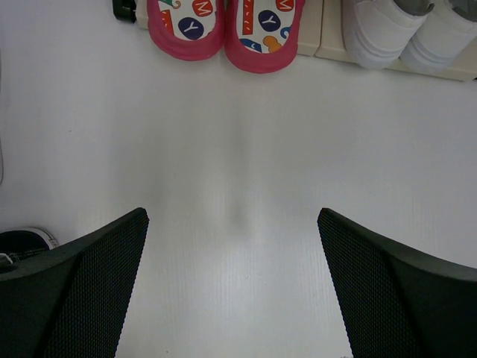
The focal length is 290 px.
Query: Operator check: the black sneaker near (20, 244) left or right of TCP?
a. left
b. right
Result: a
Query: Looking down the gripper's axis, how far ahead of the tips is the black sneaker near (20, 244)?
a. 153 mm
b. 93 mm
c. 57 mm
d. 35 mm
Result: c
